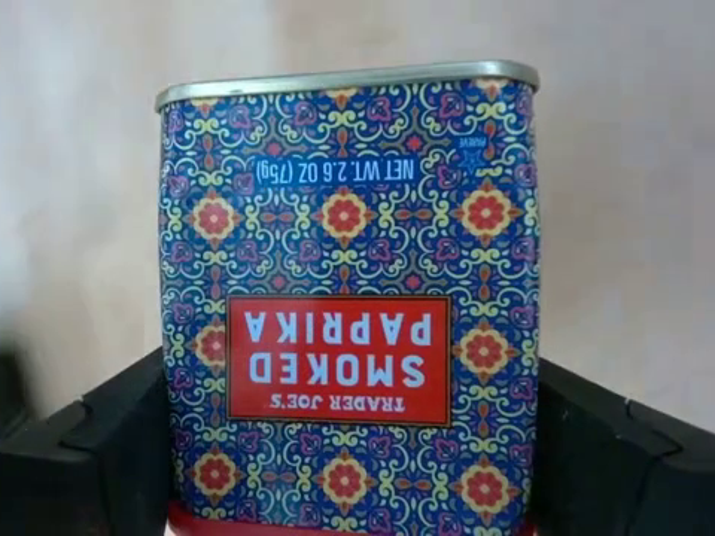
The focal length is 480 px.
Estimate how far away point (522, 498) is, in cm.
7.4
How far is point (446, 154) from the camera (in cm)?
7.3
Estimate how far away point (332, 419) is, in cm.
7.8
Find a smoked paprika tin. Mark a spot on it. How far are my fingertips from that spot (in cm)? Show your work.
Where the fingertips would meet: at (336, 357), depth ≈ 11.0 cm
Smoked paprika tin: at (349, 210), depth ≈ 7.6 cm
Ahead = object depth − fingertip depth = 7.6 − 11.0 = -3.4 cm
Right of the fingertips ≈ -0.1 cm
Down from the fingertips ≈ -2.9 cm
Total distance = √(ahead² + right² + down²) = √((-3.4)² + (-0.1)² + (-2.9)²) = 4.5 cm
